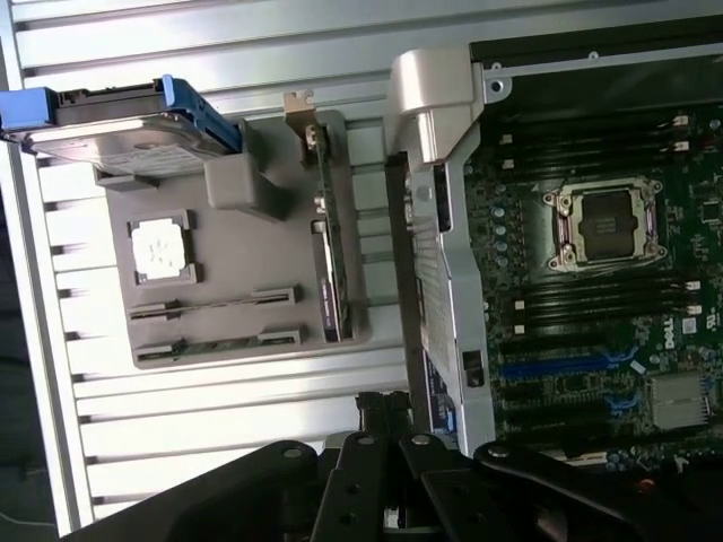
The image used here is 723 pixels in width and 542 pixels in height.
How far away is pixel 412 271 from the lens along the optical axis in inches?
15.06

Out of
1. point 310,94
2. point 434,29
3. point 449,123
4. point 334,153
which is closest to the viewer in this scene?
point 449,123

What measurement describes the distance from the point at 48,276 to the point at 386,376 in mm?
324

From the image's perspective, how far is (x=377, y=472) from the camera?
9.2cm

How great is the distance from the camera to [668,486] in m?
0.359

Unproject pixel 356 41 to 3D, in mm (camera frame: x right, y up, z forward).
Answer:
(-3, 208, 390)

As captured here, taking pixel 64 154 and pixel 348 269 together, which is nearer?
pixel 64 154

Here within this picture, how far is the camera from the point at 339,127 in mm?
390

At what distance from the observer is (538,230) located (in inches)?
14.87

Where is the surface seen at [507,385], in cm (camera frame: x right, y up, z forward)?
(12.9, -9.6, 38.8)

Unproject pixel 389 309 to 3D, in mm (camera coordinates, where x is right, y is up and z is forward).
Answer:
(26, -30, 401)

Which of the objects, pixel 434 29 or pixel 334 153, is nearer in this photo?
pixel 334 153

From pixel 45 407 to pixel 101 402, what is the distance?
0.052 m

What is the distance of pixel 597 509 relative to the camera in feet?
0.265

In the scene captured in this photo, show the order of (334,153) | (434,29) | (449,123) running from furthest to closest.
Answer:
(434,29), (334,153), (449,123)

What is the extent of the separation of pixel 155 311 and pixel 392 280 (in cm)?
20.5

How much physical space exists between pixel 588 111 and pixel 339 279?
0.248 meters

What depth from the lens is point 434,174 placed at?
0.803ft

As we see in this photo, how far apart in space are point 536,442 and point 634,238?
0.639ft

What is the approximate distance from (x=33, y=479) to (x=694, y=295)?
1631mm

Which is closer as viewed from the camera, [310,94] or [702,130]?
[310,94]

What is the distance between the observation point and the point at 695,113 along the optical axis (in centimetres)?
37.2

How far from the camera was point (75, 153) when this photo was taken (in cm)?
27.8
